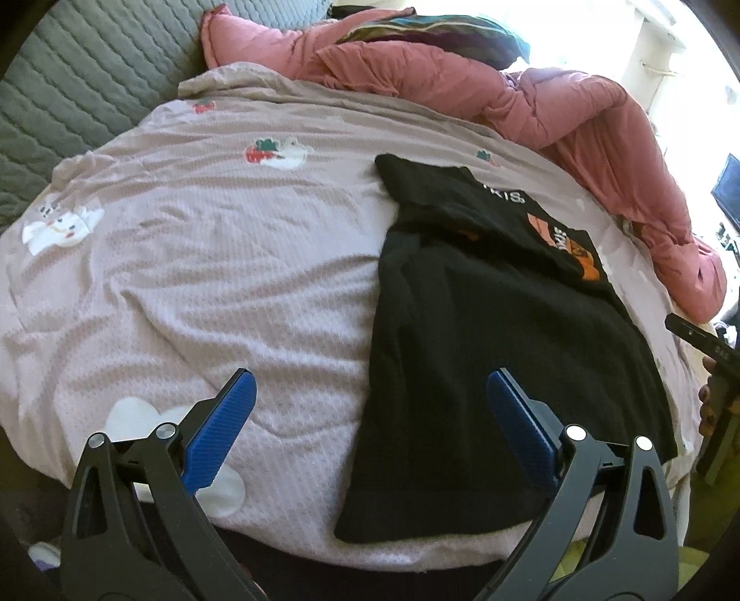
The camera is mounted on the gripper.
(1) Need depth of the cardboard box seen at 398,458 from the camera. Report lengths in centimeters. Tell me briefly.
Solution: I can't tell, because I don't see any cardboard box.
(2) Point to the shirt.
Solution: 486,333
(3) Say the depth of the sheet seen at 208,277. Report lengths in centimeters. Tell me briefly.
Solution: I'd estimate 18.5 cm.
